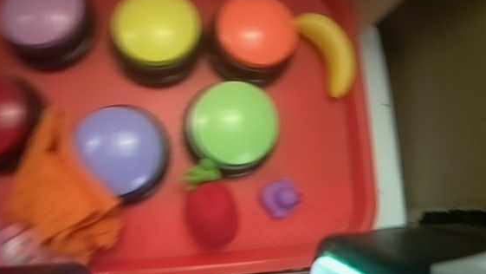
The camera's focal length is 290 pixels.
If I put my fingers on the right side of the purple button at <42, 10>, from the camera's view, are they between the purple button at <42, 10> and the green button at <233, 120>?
yes
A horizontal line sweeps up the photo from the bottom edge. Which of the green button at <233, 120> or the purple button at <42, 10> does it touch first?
the green button
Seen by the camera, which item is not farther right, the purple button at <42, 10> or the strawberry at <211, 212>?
the purple button
